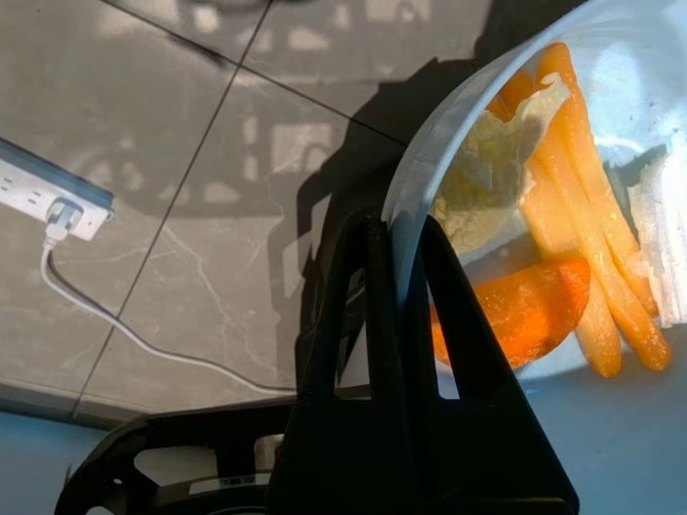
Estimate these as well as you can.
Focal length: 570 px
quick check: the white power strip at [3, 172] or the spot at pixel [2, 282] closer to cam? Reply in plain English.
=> The white power strip at [3, 172] is nearer the lens.
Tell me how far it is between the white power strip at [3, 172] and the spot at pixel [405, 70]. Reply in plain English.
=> That's roughly 44.0 cm.
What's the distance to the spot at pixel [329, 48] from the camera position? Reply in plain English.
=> I'd say 59.0 cm.
